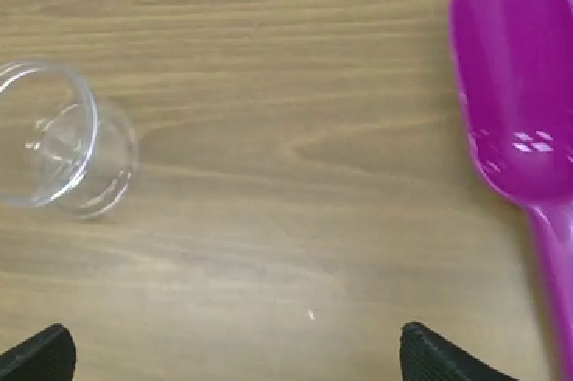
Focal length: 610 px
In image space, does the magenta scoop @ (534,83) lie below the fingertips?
No
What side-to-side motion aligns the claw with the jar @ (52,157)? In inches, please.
Left 5.0 in
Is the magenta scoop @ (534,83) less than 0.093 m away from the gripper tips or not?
No
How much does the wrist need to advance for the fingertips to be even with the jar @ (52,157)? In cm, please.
~22.8 cm
